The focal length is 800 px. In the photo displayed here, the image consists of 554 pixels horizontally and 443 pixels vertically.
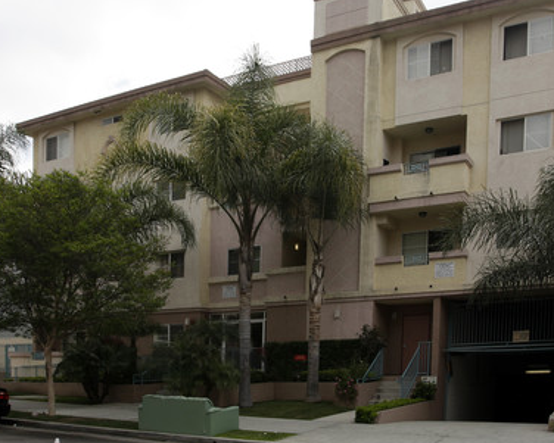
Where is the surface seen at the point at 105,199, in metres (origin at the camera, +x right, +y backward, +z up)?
(-4.20, -19.24, 0.53)

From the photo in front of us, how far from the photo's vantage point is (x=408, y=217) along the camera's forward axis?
2490 centimetres

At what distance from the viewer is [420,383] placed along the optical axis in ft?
73.9

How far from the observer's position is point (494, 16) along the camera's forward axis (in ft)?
77.0

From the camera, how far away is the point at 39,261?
18.0m

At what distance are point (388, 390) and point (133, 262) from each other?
27.6 feet

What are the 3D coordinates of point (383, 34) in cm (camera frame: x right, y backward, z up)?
(332, -2481, 582)

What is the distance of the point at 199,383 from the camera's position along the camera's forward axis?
21106mm

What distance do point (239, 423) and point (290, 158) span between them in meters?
6.74

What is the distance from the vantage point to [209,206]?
28.2 m

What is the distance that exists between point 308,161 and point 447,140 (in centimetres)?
647

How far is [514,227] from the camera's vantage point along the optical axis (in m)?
18.1

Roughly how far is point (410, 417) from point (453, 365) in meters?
3.72

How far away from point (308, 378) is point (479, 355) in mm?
6736

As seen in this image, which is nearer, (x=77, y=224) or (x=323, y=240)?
(x=77, y=224)

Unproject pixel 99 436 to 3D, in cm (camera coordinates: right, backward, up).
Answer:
(-381, -1719, -460)

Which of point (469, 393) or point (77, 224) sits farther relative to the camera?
point (469, 393)

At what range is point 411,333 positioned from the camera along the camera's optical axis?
986 inches

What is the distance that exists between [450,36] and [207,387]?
12.6 meters

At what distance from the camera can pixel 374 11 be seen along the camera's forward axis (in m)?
25.8

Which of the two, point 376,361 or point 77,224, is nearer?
point 77,224
